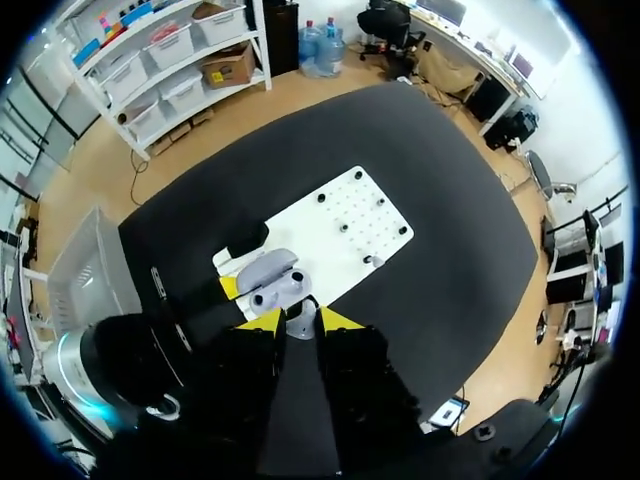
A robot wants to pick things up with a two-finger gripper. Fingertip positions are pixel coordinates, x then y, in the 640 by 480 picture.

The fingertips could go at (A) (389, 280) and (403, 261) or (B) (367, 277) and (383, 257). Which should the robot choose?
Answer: B

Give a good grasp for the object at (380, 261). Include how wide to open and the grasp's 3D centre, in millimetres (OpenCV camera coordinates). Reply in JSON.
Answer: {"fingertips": [[363, 271], [377, 253]], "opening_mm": 35, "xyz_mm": [93, 44, 304]}

